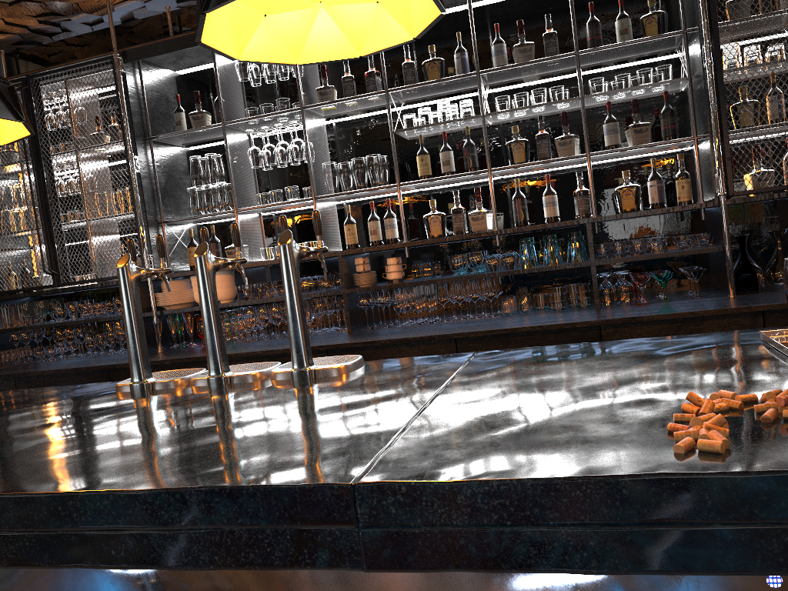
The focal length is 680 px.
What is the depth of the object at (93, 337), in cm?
508.1
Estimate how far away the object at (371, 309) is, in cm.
441.8
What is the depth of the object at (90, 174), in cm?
506.2
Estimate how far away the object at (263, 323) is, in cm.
462.2
